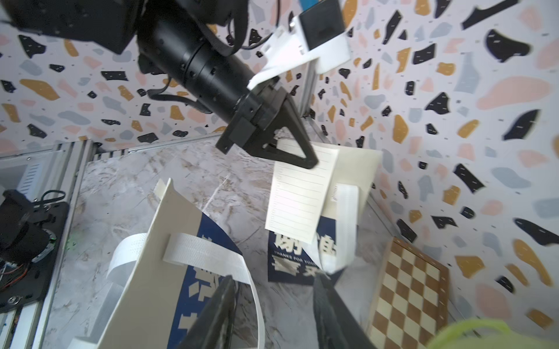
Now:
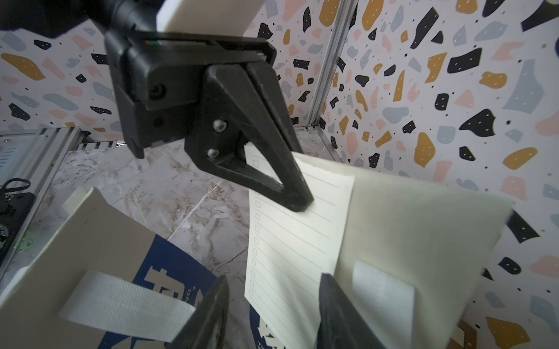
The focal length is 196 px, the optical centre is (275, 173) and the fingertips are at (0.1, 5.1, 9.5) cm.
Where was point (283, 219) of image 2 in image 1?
[299, 174]
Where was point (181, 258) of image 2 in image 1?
[219, 231]
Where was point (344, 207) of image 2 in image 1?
[333, 161]
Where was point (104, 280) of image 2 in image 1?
[187, 237]
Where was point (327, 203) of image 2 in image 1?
[325, 161]
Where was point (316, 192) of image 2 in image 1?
[320, 158]
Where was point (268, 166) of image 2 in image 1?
[296, 148]
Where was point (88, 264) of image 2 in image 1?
[171, 230]
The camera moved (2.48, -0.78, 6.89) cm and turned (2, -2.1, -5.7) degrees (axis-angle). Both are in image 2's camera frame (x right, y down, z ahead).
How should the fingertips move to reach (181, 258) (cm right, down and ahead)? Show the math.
Match in image 1: (219, 231)
Lens distortion: small
With the camera's turn undone = (219, 231) rotated by (-2, 2.1, 5.7) degrees = (220, 232)
Shift in x = 220 - 181 = 39 px
Pixels from centre = 220 - 275 = -55 px
Depth = (focal length * move right - pixels from centre * move ahead) / shift = (196 * 2.48 - (-55) * 6.89) / 39 = (486.08 - (-378.95)) / 39 = 865.03 / 39 = 22.2 cm
Right of the camera: about -10.6 cm
Down from the camera: about 9.0 cm
From the fingertips = (right, down, depth) - fingertips = (-10.6, 9.0, 22.2) - (0.1, 5.1, 9.5) = (-10.7, 3.9, 12.7) cm
Between the fingers? no
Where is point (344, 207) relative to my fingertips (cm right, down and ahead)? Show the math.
Match in image 1: (333, 161)
Lens distortion: small, but non-square pixels can throw off triangulation
Estimated depth: about 9.5 cm
Right of the camera: about 3.4 cm
Down from the camera: about 1.5 cm
From the fingertips = (right, down, depth) - fingertips = (3.4, 1.5, 9.5) - (0.1, 5.1, 9.5) = (3.3, -3.6, 0.0) cm
Between the fingers? no
